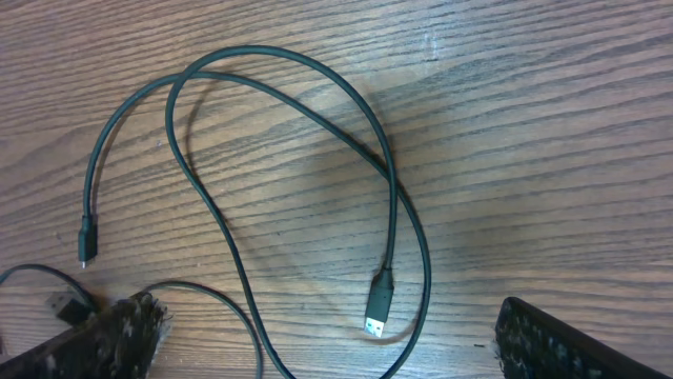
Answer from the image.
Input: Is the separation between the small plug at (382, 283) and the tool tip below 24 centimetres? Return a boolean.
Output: True
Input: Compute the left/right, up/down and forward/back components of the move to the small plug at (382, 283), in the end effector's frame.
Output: 3.0 centimetres right, 7.1 centimetres down, 9.7 centimetres forward
